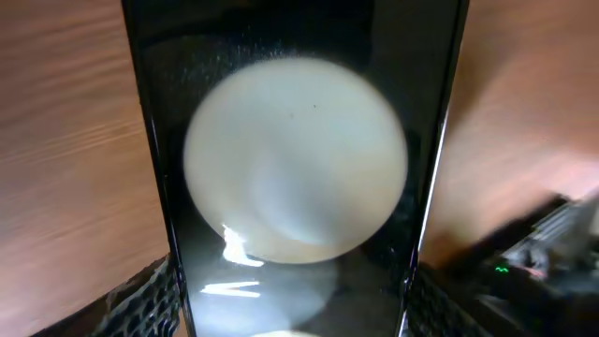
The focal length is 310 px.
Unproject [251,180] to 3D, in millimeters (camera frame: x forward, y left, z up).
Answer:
(76, 12, -3)

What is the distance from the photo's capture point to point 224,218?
8.1 cm

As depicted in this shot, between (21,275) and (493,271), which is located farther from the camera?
(493,271)

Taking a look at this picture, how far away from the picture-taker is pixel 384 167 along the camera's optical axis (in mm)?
76

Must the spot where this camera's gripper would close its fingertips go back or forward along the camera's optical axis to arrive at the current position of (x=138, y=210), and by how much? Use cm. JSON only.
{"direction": "forward", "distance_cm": 8.8}

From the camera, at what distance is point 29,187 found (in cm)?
15.4

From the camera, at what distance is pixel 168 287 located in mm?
83

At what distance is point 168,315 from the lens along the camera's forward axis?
83 mm

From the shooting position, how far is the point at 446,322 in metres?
0.072

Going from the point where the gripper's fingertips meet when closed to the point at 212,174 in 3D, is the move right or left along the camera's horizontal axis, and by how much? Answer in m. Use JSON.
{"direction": "left", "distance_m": 0.021}

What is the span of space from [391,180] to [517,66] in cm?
30.9

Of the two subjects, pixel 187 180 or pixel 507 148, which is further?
pixel 507 148

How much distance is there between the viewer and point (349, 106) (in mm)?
70

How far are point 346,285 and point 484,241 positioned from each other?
1.380ft

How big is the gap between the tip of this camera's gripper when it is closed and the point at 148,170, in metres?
0.124

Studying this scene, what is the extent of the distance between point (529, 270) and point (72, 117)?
21.44 inches

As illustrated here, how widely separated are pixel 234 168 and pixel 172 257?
0.035m

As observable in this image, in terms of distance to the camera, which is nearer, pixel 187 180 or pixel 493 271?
pixel 187 180

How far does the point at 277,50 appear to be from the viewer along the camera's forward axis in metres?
0.066

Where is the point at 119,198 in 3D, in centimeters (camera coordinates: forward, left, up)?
(17.6, 10.5, -1.7)

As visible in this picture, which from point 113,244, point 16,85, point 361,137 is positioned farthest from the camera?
point 113,244

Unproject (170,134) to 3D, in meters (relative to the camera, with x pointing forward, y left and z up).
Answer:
(0.072, 0.031, 0.008)

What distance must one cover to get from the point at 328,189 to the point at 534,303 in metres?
0.414

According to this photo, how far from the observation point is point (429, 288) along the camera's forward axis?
0.268 feet

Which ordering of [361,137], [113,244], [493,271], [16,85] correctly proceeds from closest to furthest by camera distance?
[361,137] → [16,85] → [113,244] → [493,271]

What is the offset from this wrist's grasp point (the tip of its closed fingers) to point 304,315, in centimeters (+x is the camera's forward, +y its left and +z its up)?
(0.1, -0.2, -1.3)

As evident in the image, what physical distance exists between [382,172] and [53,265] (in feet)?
0.648
